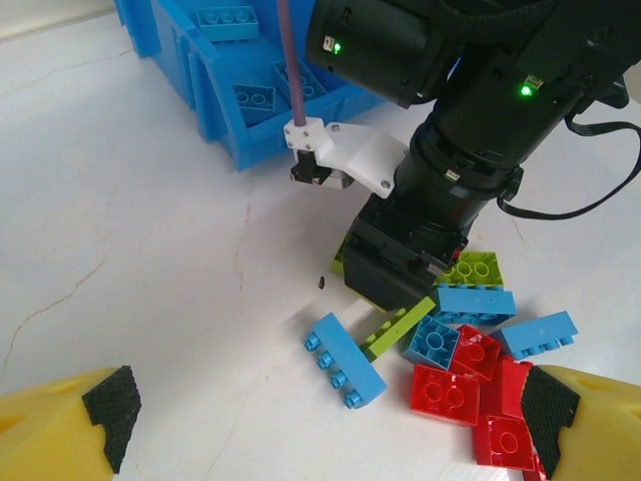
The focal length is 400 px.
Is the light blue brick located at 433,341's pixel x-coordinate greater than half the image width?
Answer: yes
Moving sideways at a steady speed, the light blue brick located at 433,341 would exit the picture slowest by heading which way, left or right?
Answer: left
